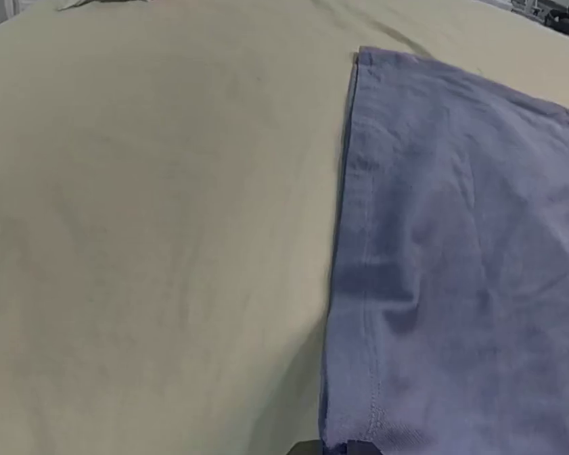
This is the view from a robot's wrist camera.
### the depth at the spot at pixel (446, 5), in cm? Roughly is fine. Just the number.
68

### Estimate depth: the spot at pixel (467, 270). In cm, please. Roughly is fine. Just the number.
20

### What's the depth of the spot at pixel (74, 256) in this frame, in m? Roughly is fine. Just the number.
0.20

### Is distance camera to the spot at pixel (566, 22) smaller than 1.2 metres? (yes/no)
No

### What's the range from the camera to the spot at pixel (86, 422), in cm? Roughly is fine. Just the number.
14

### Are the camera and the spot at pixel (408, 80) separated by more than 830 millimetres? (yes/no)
No

